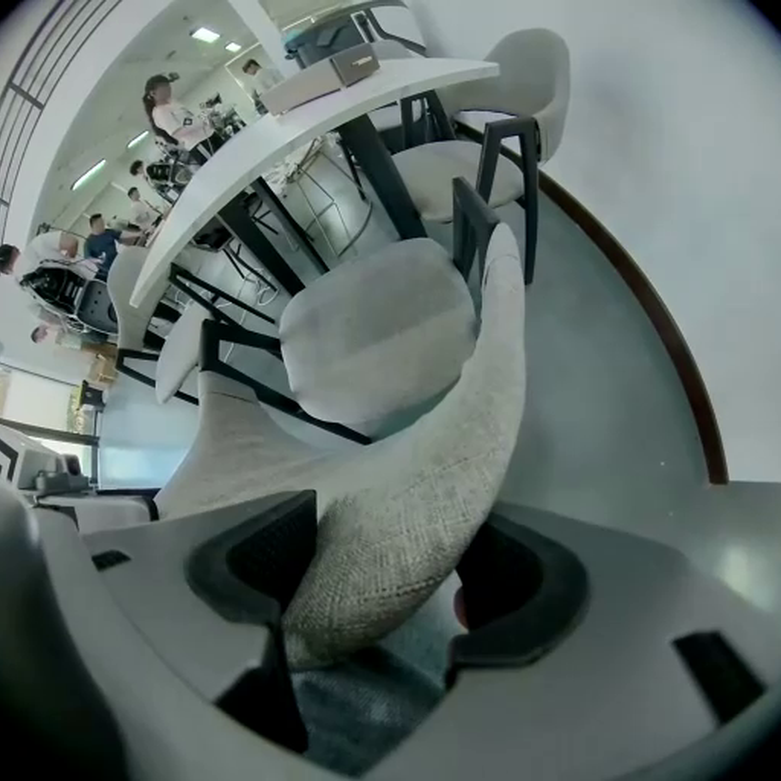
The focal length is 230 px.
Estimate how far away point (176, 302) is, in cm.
184.2
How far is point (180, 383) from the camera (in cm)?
70.1
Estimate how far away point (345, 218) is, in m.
1.173
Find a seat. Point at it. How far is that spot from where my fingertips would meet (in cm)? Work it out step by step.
Where the fingertips would meet: at (370, 494), depth ≈ 10.7 cm
Seat: at (376, 330), depth ≈ 44.9 cm
Forward = object depth - fingertip depth = 44.9 - 10.7 = 34.2 cm
Right of the fingertips ≈ -1.0 cm
Down from the fingertips ≈ -16.4 cm
Straight-line distance = sqrt(forward^2 + right^2 + down^2) = sqrt(34.2^2 + (-1.0)^2 + (-16.4)^2) = 37.9 cm
